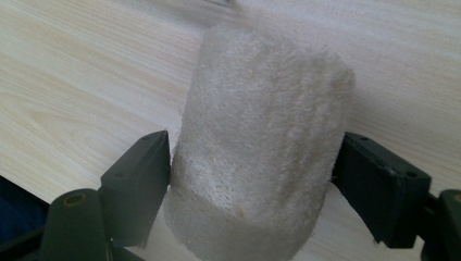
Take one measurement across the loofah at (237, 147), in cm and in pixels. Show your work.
Real size: about 5.0 cm
Edge pixels: (181, 132), (330, 173)
Size in the image = sqrt((330 - 181)^2 + (173 - 132)^2) = 155 px
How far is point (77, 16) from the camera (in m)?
0.149
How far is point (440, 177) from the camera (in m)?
0.115
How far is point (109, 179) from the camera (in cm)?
6.5
